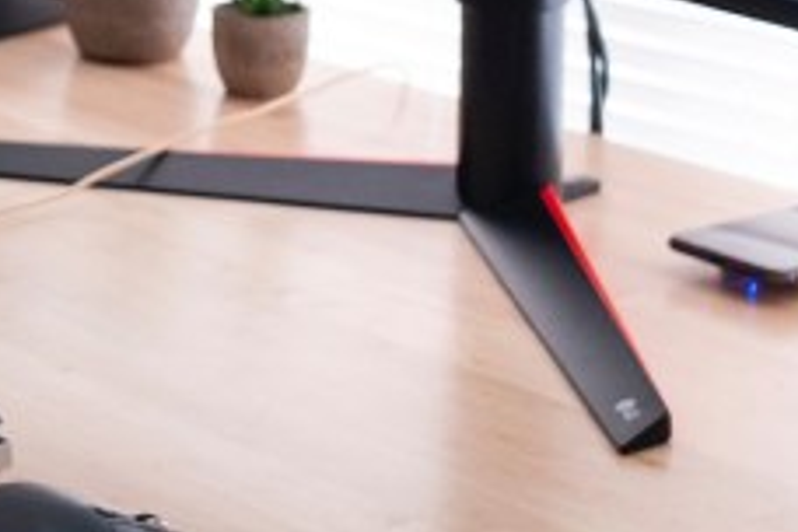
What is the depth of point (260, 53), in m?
1.818
